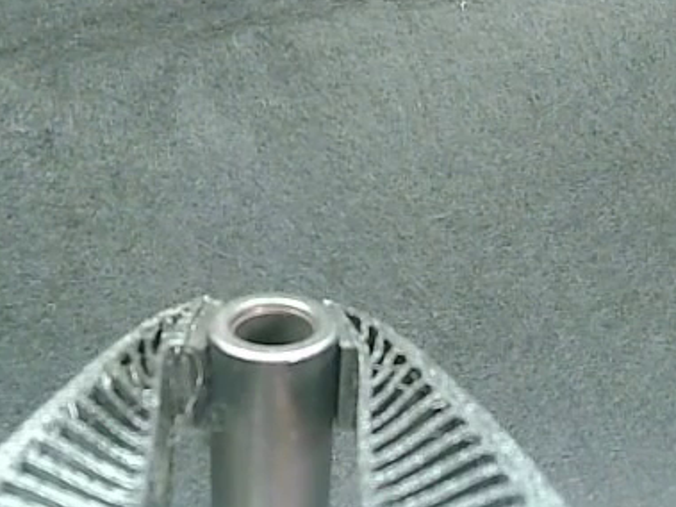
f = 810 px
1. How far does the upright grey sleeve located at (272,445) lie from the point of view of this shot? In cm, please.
12.2
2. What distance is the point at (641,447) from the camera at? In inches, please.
9.0
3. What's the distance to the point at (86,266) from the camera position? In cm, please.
21.0
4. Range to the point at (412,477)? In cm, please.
9.7
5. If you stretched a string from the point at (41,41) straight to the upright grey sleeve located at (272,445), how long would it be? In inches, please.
6.1
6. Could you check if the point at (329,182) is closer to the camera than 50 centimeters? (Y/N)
Y
